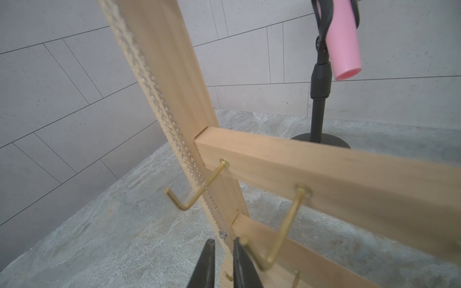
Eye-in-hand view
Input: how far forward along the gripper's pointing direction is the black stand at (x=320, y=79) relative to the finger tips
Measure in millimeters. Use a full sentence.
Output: The along-axis distance from the fingertips to the black stand at (x=320, y=79) works out to 174 millimeters.
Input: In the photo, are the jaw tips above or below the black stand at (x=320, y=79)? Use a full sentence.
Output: The jaw tips appear below the black stand at (x=320, y=79) in the photo.
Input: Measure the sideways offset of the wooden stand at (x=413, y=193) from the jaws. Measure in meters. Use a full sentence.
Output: The TCP must translate sideways to align with the wooden stand at (x=413, y=193), by 0.049 meters to the right.
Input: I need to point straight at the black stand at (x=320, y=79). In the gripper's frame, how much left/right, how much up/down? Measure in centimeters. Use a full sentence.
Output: The in-plane displacement from the gripper axis to the black stand at (x=320, y=79) amounts to 12.9 centimeters to the right and 7.3 centimeters up.
